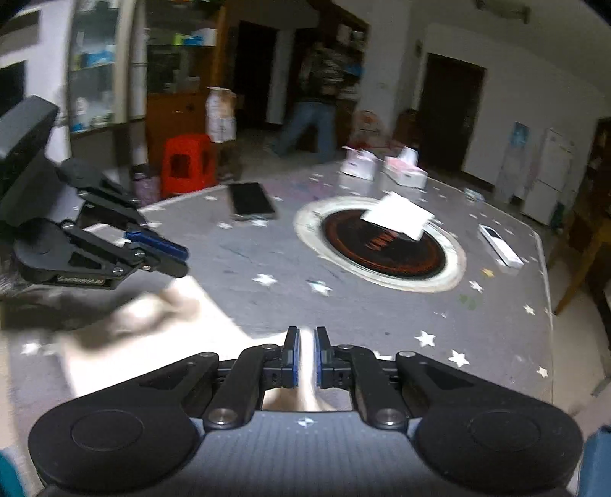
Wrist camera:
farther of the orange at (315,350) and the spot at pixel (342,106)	Can't see any orange
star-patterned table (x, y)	(382,317)
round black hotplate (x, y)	(386,249)
